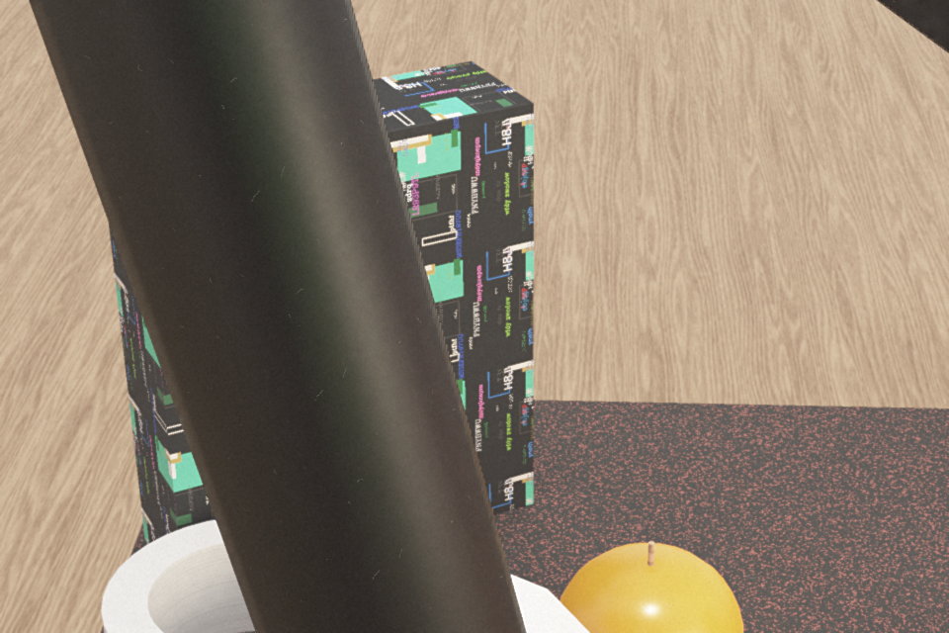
Input: Pixel (777, 265): how much farther than pixel (150, 201)? Use a full sentence.
Output: Subtracting the depth of pixel (150, 201) from that of pixel (777, 265) gives 2.07 meters.
Input: Tell me the distance between pixel (540, 383) and pixel (151, 406). Use a full sentence.
Output: The estimated distance from pixel (151, 406) to pixel (540, 383) is 1.45 meters.
Input: Is pixel (151, 406) further back in the scene than pixel (540, 383)? (Y/N)
Output: N
